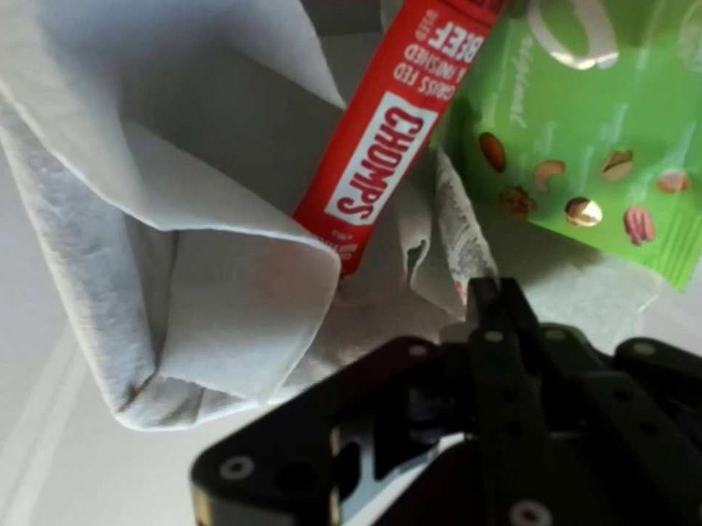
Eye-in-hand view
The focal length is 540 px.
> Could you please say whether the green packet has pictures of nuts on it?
Yes, it shows several nuts.
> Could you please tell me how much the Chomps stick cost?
I can't tell the price of the Chomps stick from this photo.
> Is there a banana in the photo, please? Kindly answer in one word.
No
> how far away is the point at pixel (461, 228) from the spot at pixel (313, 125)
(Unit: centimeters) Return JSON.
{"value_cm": 7.0}
